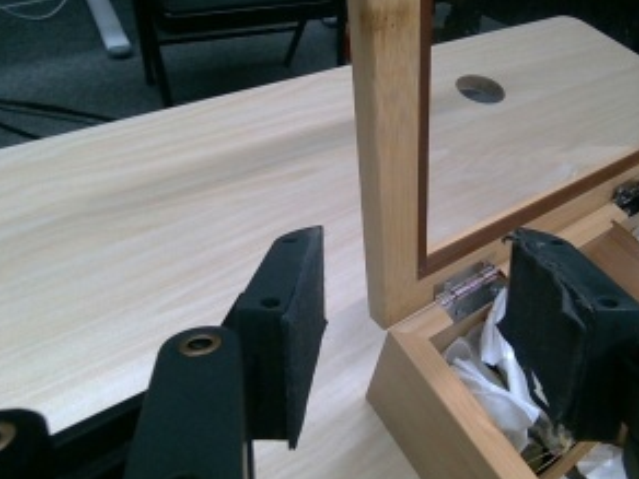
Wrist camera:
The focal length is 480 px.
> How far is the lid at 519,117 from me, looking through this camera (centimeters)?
20.5 cm
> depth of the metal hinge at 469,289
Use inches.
8.6 in
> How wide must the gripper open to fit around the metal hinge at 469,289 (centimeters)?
1.7 cm
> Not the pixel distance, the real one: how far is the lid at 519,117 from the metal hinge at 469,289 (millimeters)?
79 mm
